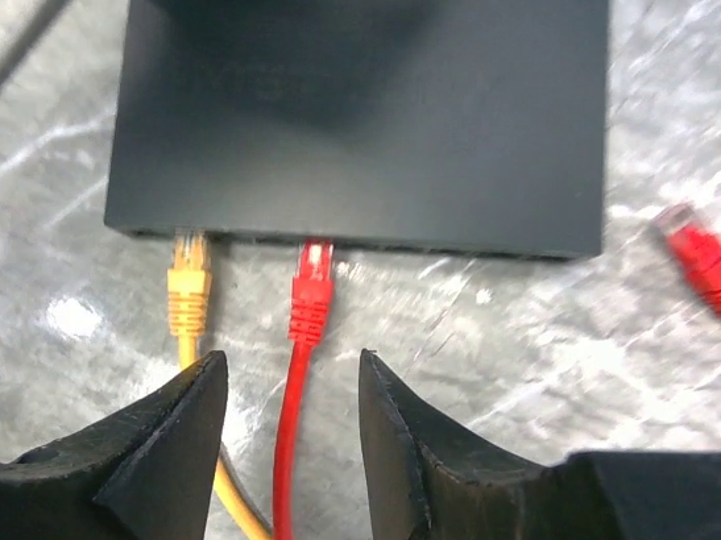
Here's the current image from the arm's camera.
Cutting a strip off one side of this photo to lose the red plug at x=313, y=285 but keep the yellow plug at x=187, y=271, which side should I cut, right or left?
Answer:
Right.
After a quarter turn counterclockwise, is the yellow plug at x=187, y=271 above or below the black switch at x=365, y=107?
Answer:
Below.
In standard image coordinates, where y grows downward, which of the black switch at x=365, y=107 or the yellow plug at x=187, y=271 has the larger y value?
Answer:
The yellow plug.
